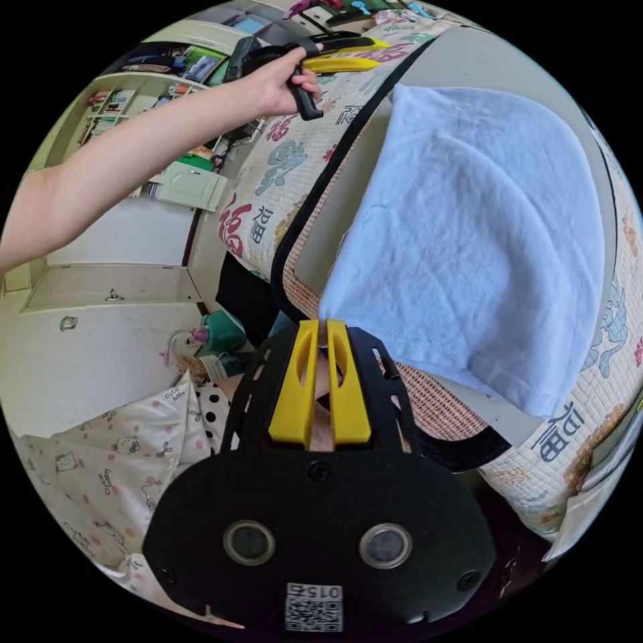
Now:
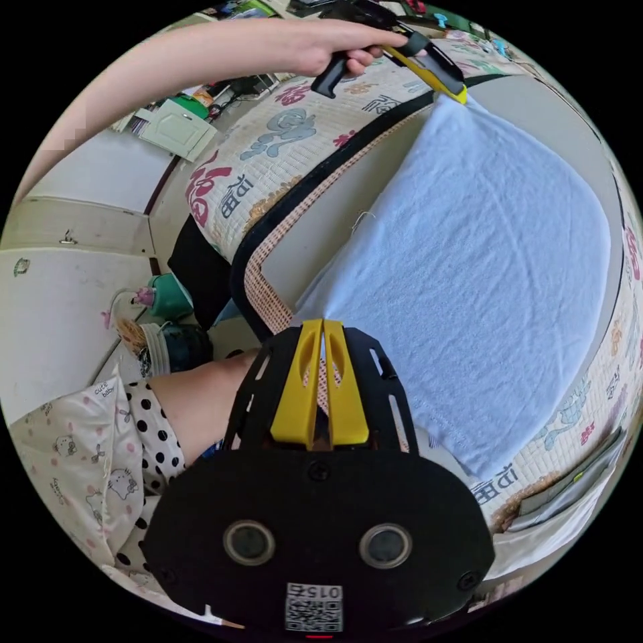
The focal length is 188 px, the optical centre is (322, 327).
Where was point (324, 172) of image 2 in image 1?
[322, 184]
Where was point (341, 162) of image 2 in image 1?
[333, 172]
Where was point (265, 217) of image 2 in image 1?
[288, 232]
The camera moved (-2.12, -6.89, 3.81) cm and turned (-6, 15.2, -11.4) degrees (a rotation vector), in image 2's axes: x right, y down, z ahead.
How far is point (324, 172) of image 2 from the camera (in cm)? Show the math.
Same point in image 1: (322, 184)
Lens distortion: too large to triangulate
Depth ≈ 23.5 cm
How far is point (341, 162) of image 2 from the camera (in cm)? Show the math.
Same point in image 1: (333, 172)
Lens distortion: too large to triangulate
Depth ≈ 22.5 cm
